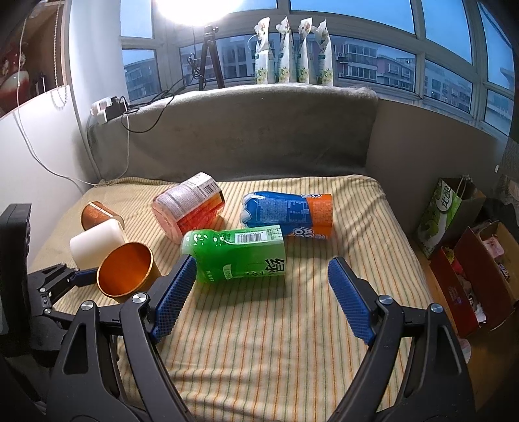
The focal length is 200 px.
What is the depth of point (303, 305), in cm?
19.8
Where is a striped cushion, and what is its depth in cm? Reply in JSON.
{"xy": [269, 349], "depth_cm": 16.1}
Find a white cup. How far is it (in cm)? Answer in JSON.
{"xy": [92, 245], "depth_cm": 21.0}
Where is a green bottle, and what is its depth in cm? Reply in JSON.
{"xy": [224, 255], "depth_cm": 20.4}
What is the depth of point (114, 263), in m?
0.172
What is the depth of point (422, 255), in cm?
46.7
